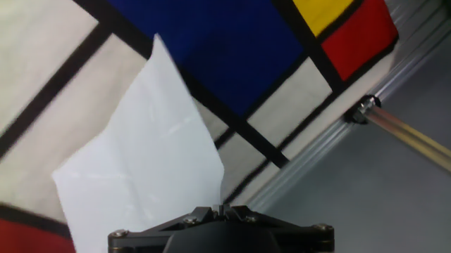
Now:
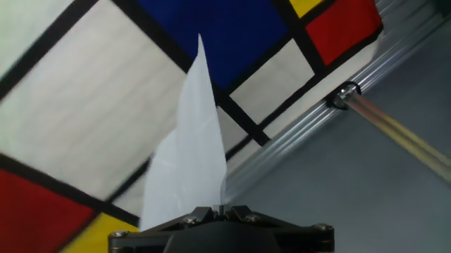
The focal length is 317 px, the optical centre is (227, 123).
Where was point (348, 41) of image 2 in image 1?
[364, 54]
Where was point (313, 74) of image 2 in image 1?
[330, 90]
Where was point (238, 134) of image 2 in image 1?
[256, 158]
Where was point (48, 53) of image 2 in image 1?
[58, 98]
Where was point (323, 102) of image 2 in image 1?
[342, 118]
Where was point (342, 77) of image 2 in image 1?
[361, 91]
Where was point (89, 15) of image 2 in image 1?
[99, 56]
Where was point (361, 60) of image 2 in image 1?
[379, 71]
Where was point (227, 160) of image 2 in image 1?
[247, 186]
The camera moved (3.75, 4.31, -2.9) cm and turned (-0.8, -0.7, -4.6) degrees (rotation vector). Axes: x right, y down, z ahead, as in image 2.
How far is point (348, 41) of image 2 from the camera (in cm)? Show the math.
Match in image 1: (364, 54)
Lens distortion: small
Without the rotation = (364, 54) rotated by (0.8, 0.7, 4.6) degrees = (374, 60)
Shift in x = 374 - 348 = 26 px
Pixels from centre = 374 - 227 = 147 px
Depth = (focal length * move right - pixels from centre * move ahead) / shift = (317 * 3.75 - 147 * (-2.9)) / 26 = (1188.75 - (-426.3)) / 26 = 1615.05 / 26 = 62.1 cm
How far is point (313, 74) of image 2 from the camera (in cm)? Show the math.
Match in image 1: (330, 90)
Lens distortion: small
Without the rotation = (330, 90) rotated by (0.8, 0.7, 4.6) degrees = (337, 94)
Shift in x = 337 - 313 = 24 px
Pixels from centre = 337 - 227 = 110 px
Depth = (focal length * move right - pixels from centre * move ahead) / shift = (317 * 3.75 - 110 * (-2.9)) / 24 = (1188.75 - (-319)) / 24 = 1507.75 / 24 = 62.8 cm
